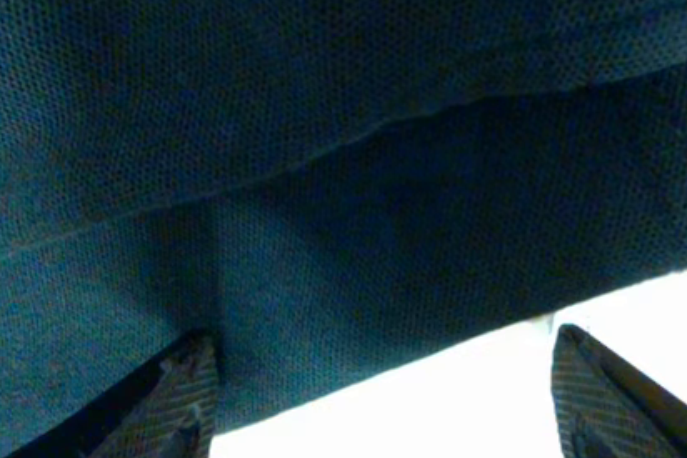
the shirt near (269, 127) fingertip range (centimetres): 5
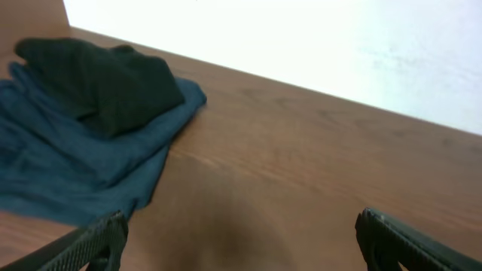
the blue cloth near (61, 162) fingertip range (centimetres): 32
